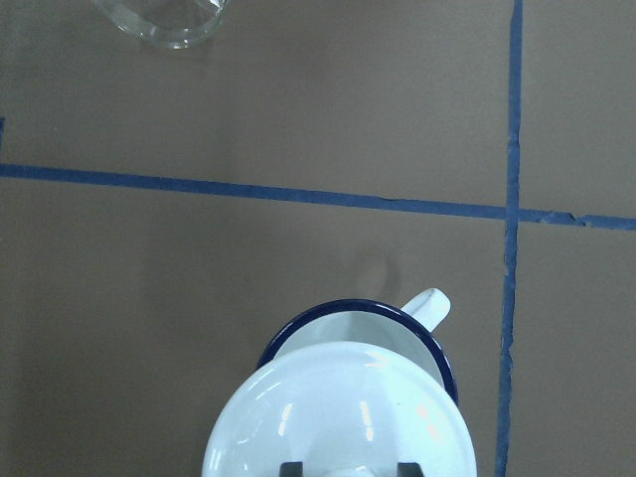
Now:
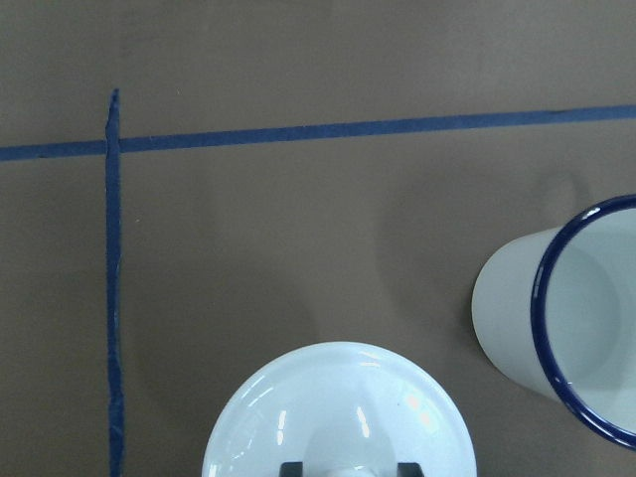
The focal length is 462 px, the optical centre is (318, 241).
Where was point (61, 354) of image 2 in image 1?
out of view
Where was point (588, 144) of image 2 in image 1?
[408, 232]
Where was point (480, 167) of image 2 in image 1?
[308, 237]
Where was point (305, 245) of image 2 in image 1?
[141, 283]
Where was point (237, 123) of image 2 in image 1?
[102, 166]
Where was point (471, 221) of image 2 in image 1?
[290, 283]
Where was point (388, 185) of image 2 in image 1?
[224, 241]
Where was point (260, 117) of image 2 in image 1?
[124, 164]
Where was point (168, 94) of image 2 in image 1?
[47, 131]
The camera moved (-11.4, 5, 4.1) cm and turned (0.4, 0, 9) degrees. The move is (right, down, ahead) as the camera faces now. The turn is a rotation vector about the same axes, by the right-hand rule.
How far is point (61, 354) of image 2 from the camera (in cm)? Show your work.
In image 1: out of view, so can't triangulate
Depth by eye ≈ 28.8 cm
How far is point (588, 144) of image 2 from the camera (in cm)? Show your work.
In image 1: (408, 232)
Lens distortion: small
With the camera's turn undone = (408, 232) rotated by (-0.4, 0, -9) degrees = (406, 221)
Parallax in x = 406 - 588 = -182 px
Pixels from centre = 406 - 318 = 88 px
Depth = (focal length * move right - pixels from centre * move ahead) / parallax = (462 * (-11.4) - 88 * 4.1) / (-182) = (-5266.8 - 360.8) / (-182) = -5627.6 / (-182) = 30.9 cm
